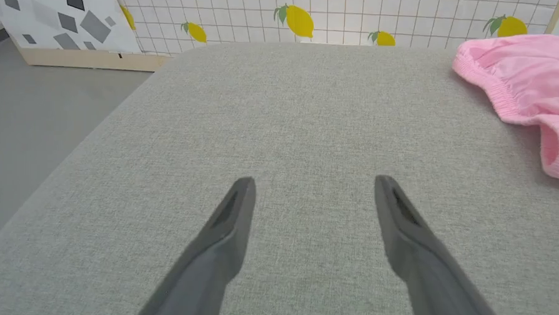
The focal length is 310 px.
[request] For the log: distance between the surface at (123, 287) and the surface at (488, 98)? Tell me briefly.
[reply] ~34.5 centimeters
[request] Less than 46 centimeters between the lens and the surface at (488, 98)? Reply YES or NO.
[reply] YES
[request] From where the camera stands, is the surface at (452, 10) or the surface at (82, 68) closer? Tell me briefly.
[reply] Going with the surface at (452, 10).
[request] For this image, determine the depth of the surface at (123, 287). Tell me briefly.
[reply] Depth: 19.5 centimeters.
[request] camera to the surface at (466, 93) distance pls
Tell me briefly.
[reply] 29.3 centimeters from the camera.
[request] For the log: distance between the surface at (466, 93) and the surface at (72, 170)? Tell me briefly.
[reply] approx 38.6 centimeters
